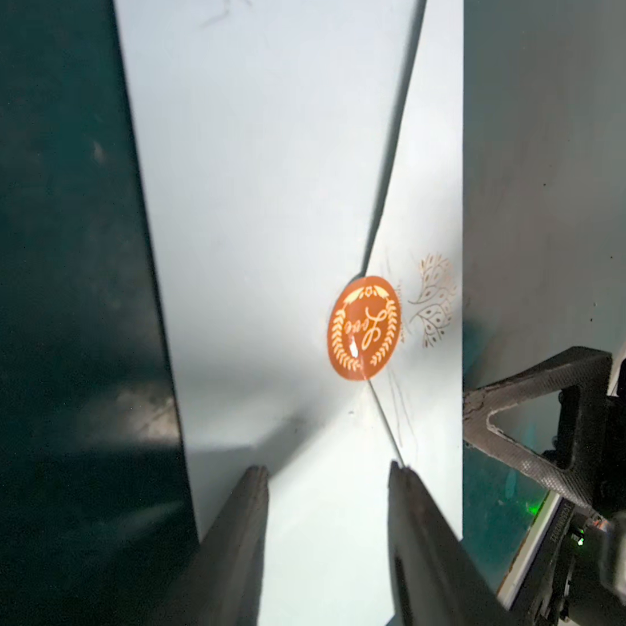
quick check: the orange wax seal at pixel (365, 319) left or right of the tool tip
right
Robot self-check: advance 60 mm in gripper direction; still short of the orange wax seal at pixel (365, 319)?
no
